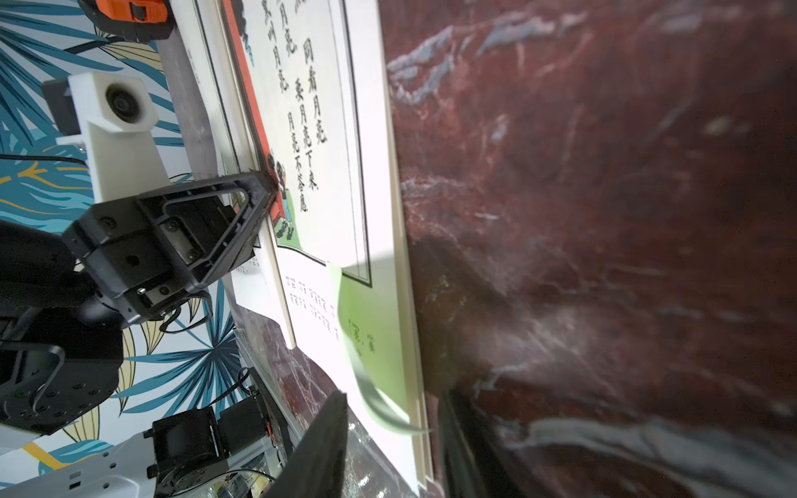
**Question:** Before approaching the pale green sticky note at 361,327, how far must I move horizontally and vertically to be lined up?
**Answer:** Shift it 0.014 m to the left and 0.004 m up.

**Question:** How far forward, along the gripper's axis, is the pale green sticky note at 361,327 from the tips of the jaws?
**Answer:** I'd say 0.031 m.

